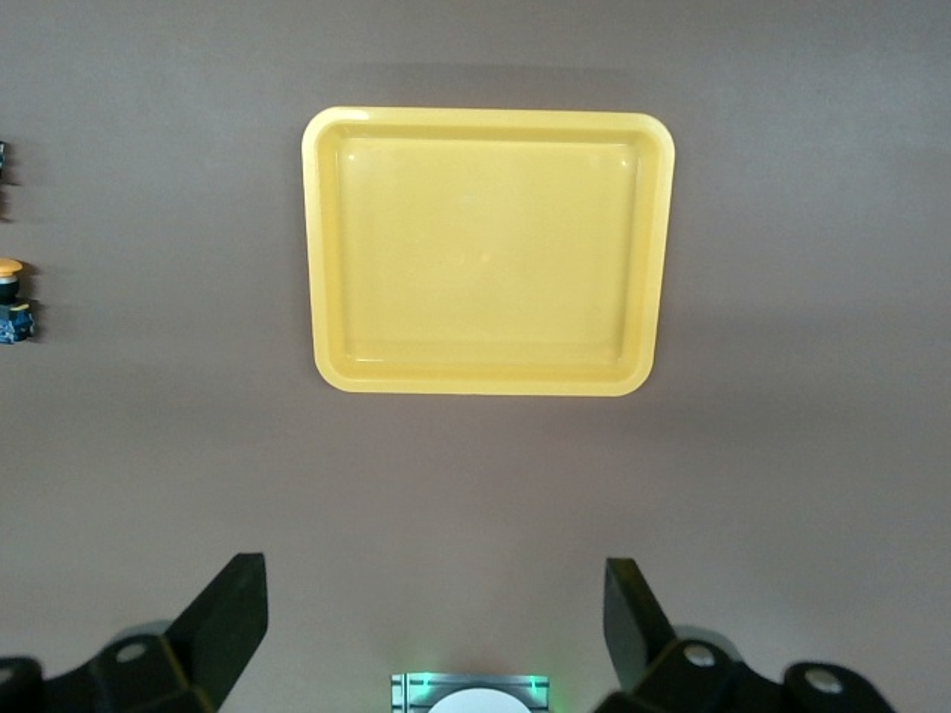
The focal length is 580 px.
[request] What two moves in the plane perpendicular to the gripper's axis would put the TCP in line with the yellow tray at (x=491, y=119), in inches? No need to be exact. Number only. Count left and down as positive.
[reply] (-1, -9)
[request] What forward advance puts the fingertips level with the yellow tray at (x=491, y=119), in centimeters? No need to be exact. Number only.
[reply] 38
